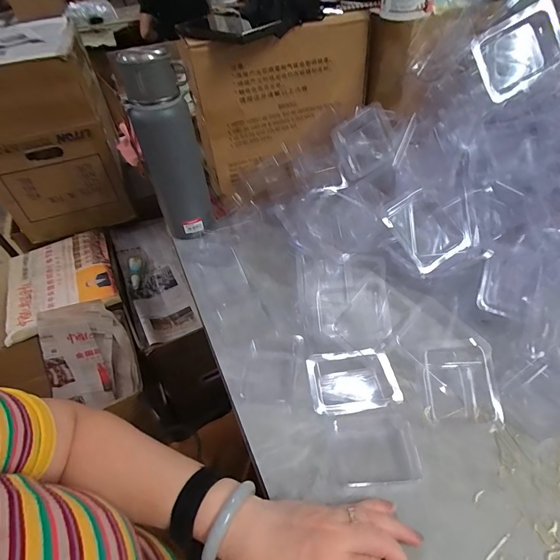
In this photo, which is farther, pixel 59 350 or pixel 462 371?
pixel 59 350

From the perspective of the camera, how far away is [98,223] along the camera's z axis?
3.812ft

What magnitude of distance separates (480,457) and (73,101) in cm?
114.4

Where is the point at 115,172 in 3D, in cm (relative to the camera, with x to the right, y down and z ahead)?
(-51.7, -33.9, 110.1)

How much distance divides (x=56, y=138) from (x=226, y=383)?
0.95 meters

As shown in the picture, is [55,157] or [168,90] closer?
[168,90]

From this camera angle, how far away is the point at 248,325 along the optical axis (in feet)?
1.57

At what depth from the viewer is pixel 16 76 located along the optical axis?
88.1 centimetres

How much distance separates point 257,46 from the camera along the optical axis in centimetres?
50.0

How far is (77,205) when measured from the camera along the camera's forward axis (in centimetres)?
110.4

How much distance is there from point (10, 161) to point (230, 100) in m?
0.77

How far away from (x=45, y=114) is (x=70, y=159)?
0.407 ft

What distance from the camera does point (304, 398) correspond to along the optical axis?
1.309ft

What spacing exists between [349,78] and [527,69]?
0.875ft

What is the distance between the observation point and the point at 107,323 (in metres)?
0.94

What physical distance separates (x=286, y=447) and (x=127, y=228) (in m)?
1.14

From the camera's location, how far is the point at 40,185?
1.03 m

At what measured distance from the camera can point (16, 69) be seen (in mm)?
878

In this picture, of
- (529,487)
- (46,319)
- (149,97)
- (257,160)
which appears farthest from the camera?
(46,319)

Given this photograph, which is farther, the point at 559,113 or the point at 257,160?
the point at 257,160

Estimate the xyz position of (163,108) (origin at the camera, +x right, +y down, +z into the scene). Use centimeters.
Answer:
(-16.0, -23.5, 47.8)

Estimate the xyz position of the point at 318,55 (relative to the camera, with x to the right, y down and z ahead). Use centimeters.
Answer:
(6.0, -35.1, 54.7)

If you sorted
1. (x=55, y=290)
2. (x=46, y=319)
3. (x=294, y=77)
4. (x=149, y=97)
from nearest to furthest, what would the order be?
(x=149, y=97) < (x=294, y=77) < (x=46, y=319) < (x=55, y=290)
